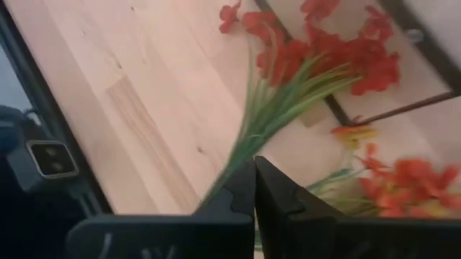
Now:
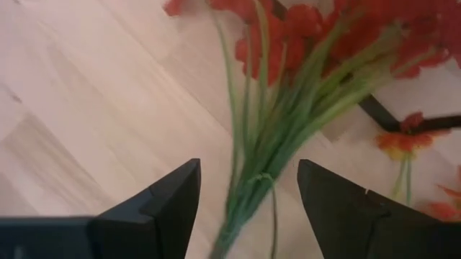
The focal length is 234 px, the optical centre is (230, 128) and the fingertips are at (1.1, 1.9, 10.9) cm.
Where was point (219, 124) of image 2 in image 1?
[237, 103]
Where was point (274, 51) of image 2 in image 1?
[279, 65]
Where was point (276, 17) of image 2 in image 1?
[284, 45]
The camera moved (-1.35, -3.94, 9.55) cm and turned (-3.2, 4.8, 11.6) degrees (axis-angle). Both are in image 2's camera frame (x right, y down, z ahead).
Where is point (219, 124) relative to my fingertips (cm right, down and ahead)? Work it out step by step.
Match in image 1: (237, 103)
Lens distortion: small
Without the rotation = (237, 103) rotated by (3.2, -4.8, -11.6) degrees = (211, 91)
Shift in y = 91 - 124 = -33 px
Pixels from centre = 91 - 128 = -37 px
Depth = (focal length * move down - pixels from centre * move ahead) / shift = (234 * (-3.94) - (-37) * 9.55) / (-33) = (-921.96 - (-353.35)) / (-33) = -568.61 / (-33) = 17.2 cm
Right of the camera = (x - centre x) * depth / focal length = (219 - 230) * 17.2 / 234 = -0.8 cm
Down from the camera = (y - centre y) * depth / focal length = (124 - 128) * 17.2 / 234 = -0.3 cm
From the fingertips = (right, down, depth) - fingertips = (-0.8, -0.3, 17.2) - (1.1, 1.9, 10.9) = (-1.9, -2.2, 6.3) cm
Would the fingertips close on that exact spot? no
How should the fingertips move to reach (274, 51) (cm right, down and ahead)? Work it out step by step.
Match in image 1: (279, 65)
Lens distortion: small
Without the rotation = (279, 65) rotated by (3.2, -4.8, -11.6) degrees = (245, 45)
Shift in x = 245 - 274 = -29 px
Pixels from centre = 245 - 230 = 15 px
Depth = (focal length * move right - pixels from centre * move ahead) / shift = (234 * (-1.35) - 15 * 9.55) / (-29) = (-315.9 - 143.25) / (-29) = -459.15 / (-29) = 15.8 cm
Right of the camera = (x - centre x) * depth / focal length = (274 - 230) * 15.8 / 234 = 3.0 cm
Down from the camera = (y - centre y) * depth / focal length = (51 - 128) * 15.8 / 234 = -5.2 cm
From the fingertips = (right, down, depth) - fingertips = (3.0, -5.2, 15.8) - (1.1, 1.9, 10.9) = (1.9, -7.1, 4.9) cm
Would the fingertips close on that exact spot? no
